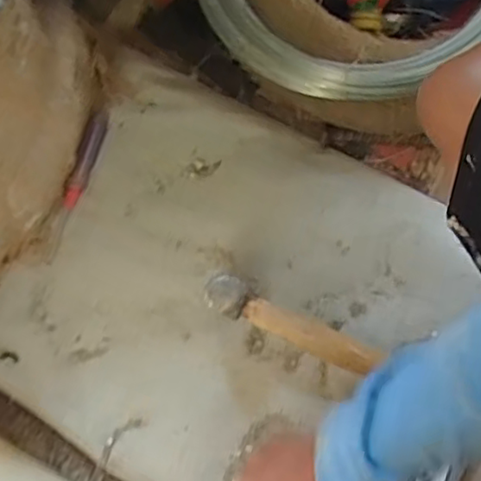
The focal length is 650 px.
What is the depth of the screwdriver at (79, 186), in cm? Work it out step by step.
Opposite edges: (104, 109), (49, 262)
Physical size parallel to the image plane ≈ 17.6 cm
Size in the image = sqrt((104 - 49)^2 + (262 - 109)^2) = 163 px
Depth = focal length * physical size / size in the image = 650 * 17.6 / 163 = 70.2 cm
